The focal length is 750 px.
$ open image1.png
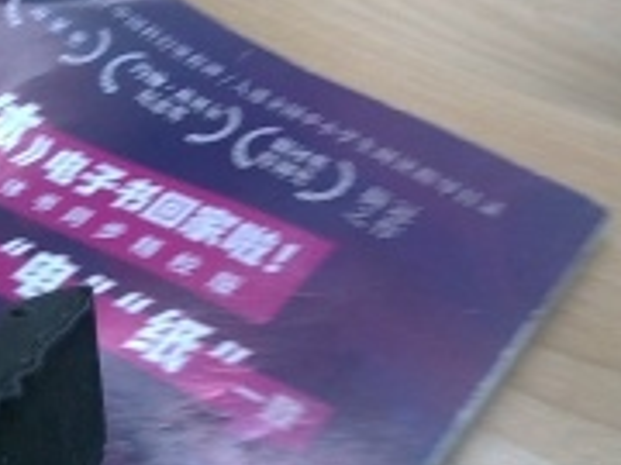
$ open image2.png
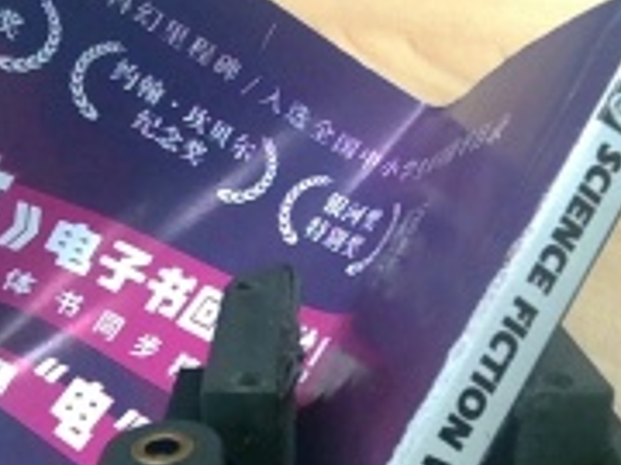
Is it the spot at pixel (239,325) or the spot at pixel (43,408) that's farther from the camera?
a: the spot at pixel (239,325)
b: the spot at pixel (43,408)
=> b: the spot at pixel (43,408)
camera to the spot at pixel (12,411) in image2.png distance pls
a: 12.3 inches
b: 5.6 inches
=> b: 5.6 inches
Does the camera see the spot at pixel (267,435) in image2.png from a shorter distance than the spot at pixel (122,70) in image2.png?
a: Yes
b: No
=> a: Yes
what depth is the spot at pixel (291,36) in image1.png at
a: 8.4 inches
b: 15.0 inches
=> a: 8.4 inches
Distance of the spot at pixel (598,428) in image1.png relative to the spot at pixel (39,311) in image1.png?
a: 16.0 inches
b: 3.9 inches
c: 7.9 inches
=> b: 3.9 inches
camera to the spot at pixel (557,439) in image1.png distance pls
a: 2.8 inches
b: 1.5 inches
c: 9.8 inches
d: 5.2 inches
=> d: 5.2 inches
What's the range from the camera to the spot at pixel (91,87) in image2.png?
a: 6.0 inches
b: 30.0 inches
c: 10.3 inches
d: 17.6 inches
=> a: 6.0 inches
